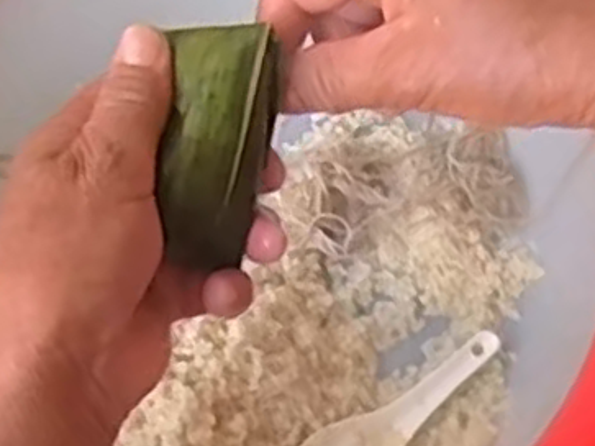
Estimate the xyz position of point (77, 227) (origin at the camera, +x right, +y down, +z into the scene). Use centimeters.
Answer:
(-6.0, 0.1, 27.8)

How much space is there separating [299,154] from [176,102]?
232mm

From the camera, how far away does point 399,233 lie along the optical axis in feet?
1.769

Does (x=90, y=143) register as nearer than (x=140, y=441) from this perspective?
Yes

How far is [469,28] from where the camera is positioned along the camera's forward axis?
0.290m

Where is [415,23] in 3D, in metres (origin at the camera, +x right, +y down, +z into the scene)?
(0.035, -0.059, 0.300)

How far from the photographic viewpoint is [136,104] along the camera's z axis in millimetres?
310

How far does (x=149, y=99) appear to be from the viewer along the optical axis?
313 millimetres

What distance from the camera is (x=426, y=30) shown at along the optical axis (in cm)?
29.6

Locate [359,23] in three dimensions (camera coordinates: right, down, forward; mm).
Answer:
(21, -67, 340)

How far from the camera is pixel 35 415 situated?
26.2cm

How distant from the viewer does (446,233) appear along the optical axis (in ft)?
1.733

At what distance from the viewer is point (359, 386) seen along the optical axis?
1.662ft

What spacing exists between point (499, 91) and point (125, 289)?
12.0cm

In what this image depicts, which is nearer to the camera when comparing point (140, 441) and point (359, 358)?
point (140, 441)

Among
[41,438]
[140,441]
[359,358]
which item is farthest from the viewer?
[359,358]

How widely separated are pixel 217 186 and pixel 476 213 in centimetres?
24.8

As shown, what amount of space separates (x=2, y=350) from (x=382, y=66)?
136mm

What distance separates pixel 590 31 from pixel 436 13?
0.045 meters

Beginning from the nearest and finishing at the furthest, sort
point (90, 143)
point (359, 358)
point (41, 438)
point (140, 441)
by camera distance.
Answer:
1. point (41, 438)
2. point (90, 143)
3. point (140, 441)
4. point (359, 358)

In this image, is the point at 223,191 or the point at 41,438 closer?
the point at 41,438

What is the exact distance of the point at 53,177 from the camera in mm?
288

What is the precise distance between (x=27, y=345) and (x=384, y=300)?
290 millimetres
